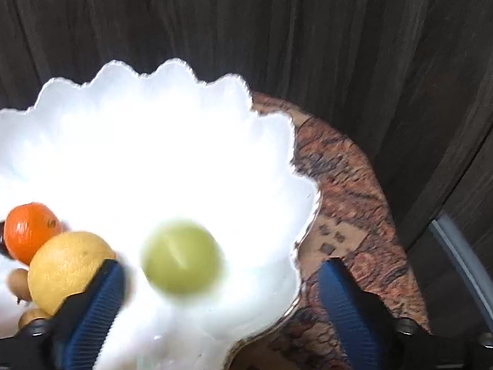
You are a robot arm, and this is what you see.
Q: If the green apple seen at (181,260) and the orange seen at (33,229) traded places, would the green apple seen at (181,260) then be on the left or right of the orange seen at (33,229) in the photo?
A: Left.
Q: If this photo were rotated 180 degrees, would the orange seen at (33,229) end up left of centre?
A: No.
Q: After releasing the green apple seen at (181,260), which way in the camera image should the wrist move to get to the lemon seen at (70,268), left or right?
A: Left.
